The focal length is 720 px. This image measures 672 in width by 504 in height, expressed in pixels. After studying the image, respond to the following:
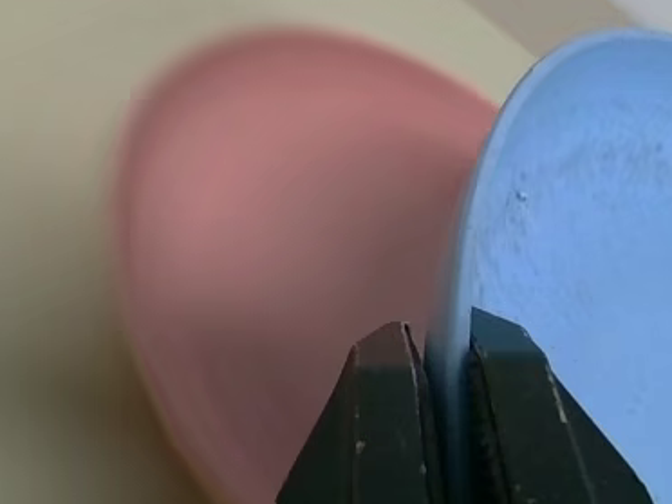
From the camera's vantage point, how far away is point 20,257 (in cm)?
17.0

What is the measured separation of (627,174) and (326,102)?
0.399 ft

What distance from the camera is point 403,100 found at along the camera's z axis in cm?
27.8

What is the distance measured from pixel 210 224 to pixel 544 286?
0.314 feet

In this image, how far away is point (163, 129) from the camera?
19.3cm

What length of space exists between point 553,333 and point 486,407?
0.213 ft

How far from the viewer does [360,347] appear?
0.265ft

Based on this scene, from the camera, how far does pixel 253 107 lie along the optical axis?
0.23m

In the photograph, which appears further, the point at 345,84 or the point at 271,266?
the point at 345,84

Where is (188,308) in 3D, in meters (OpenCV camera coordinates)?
(-0.034, 0.013, 0.169)

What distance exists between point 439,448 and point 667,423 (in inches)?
3.33

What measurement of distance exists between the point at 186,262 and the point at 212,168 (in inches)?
1.48

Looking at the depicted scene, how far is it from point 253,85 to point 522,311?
0.440ft

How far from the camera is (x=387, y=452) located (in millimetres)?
66

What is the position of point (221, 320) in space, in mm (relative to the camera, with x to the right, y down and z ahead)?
(-28, 17, 175)

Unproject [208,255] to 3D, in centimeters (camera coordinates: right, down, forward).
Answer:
(-3.3, 0.1, 18.7)

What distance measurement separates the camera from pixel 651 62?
16.3cm

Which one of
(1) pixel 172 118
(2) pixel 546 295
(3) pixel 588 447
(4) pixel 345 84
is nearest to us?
(3) pixel 588 447

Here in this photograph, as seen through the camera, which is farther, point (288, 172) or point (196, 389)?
point (288, 172)

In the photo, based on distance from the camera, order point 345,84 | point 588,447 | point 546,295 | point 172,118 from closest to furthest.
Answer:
1. point 588,447
2. point 546,295
3. point 172,118
4. point 345,84

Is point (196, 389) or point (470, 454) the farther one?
point (196, 389)

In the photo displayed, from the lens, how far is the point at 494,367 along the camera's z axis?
74 millimetres

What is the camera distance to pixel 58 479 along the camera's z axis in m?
0.14
